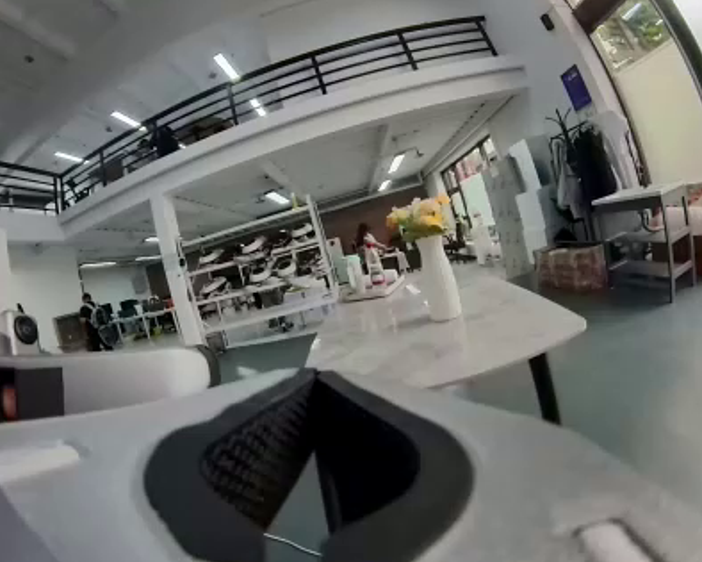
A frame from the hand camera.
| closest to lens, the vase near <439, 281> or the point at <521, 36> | The vase near <439, 281> |
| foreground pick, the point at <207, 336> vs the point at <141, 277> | The point at <207, 336> |
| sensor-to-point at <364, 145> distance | 4.47 m |
